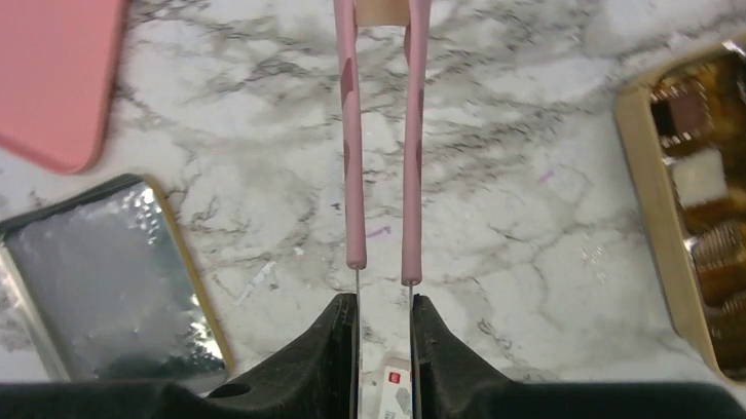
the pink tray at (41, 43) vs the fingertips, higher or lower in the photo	higher
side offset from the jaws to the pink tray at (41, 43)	left by 265 mm
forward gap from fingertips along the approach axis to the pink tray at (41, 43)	250 mm
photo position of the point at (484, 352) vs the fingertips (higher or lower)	lower
